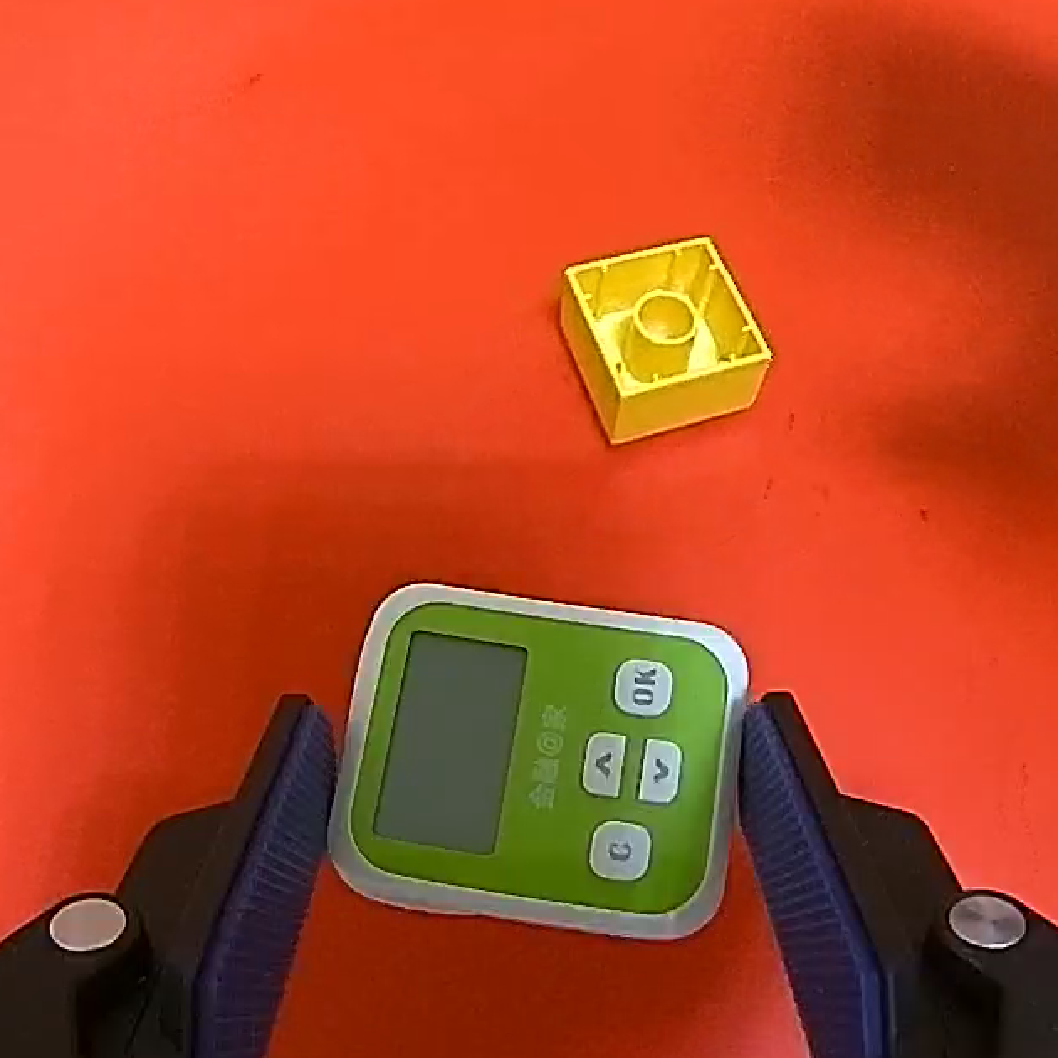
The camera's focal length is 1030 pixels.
A list sorted from nearest to farthest from the camera puts the yellow block at <660, 331> before the green timer. Is that order wrong or correct? Answer: wrong
Pulled directly away from the camera, would the yellow block at <660, 331> lead the way ahead of the green timer? Answer: yes
